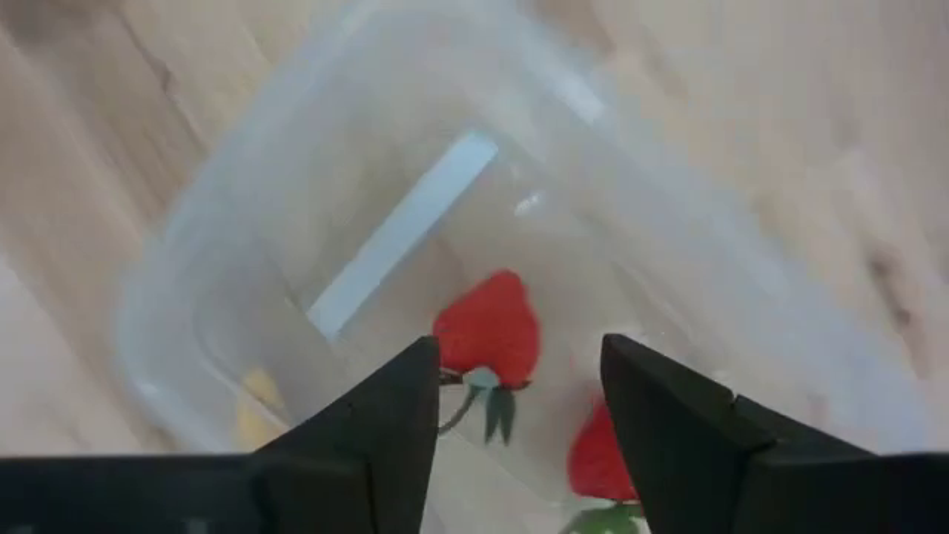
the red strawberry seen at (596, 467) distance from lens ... 148 mm
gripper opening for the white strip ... 13 mm
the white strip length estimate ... 84 mm
